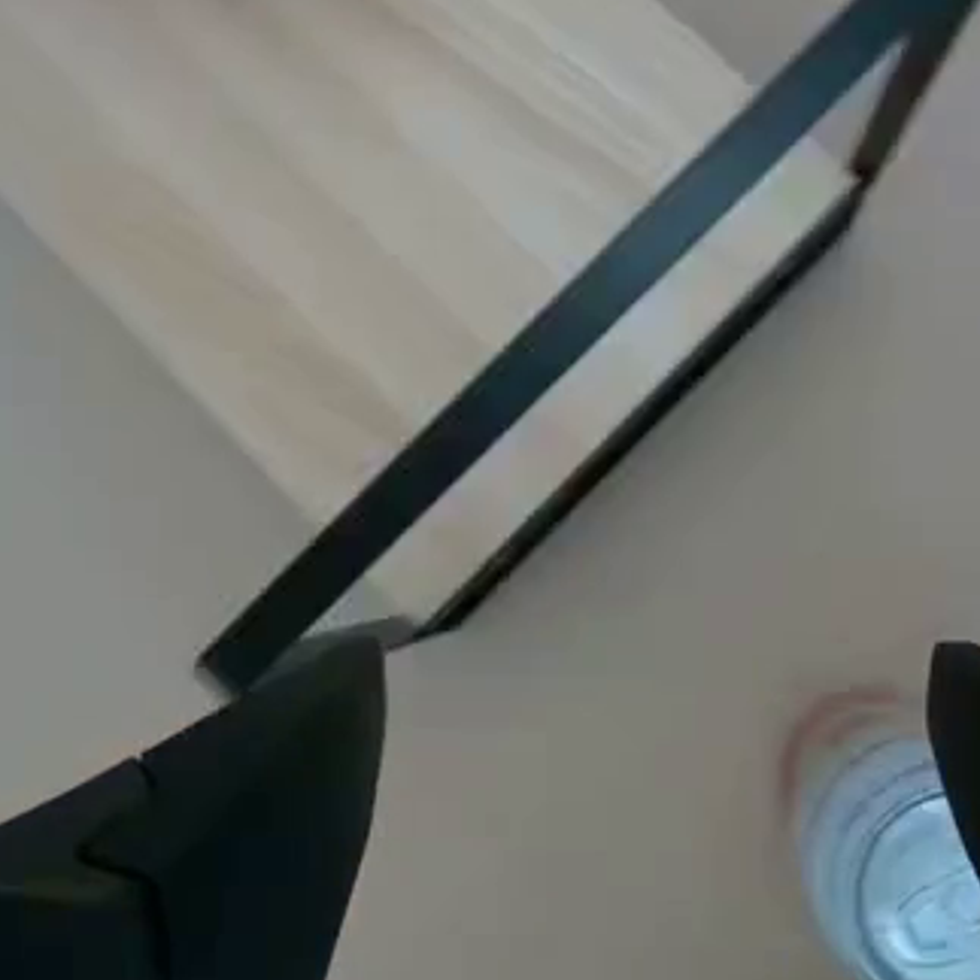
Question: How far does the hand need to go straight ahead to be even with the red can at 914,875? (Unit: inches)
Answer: about 3.0 inches

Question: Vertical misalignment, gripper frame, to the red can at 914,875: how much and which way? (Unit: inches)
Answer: down 3.6 inches

